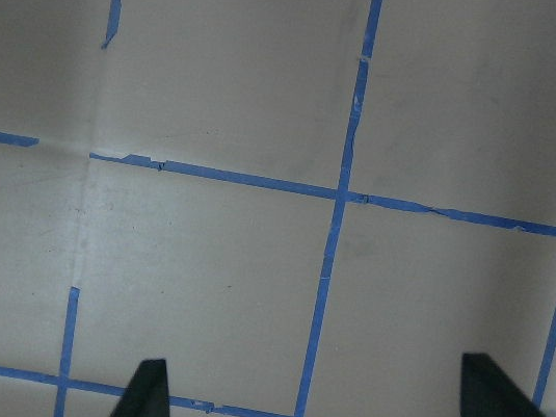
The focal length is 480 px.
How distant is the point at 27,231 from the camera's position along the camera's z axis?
477mm

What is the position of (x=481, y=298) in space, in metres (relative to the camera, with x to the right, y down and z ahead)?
(0.203, 0.090, 0.486)

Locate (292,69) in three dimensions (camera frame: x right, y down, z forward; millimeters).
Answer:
(14, -132, 453)

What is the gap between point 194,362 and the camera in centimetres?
49.5

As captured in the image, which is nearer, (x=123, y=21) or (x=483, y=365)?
(x=483, y=365)

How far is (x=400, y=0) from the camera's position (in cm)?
44.3

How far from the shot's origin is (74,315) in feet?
1.60

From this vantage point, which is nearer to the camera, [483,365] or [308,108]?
[483,365]

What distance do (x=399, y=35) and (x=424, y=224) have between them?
181 mm

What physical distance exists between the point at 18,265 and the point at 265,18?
1.126 ft

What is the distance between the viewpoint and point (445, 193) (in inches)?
18.50

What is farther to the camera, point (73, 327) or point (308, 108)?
point (73, 327)

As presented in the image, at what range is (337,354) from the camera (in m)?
0.49

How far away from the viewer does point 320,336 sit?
0.49 m

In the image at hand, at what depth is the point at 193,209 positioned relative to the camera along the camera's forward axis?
473mm

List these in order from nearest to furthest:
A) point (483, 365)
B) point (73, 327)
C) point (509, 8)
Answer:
point (483, 365)
point (509, 8)
point (73, 327)

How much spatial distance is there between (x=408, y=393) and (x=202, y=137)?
0.33m

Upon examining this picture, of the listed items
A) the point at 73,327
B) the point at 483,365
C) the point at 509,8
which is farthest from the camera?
the point at 73,327

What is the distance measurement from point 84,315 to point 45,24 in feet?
0.94

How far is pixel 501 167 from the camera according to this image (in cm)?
46.6

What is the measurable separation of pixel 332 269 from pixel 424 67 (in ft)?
0.70

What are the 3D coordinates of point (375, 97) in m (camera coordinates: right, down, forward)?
(0.093, -0.106, 0.456)

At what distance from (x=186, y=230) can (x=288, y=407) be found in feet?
0.69
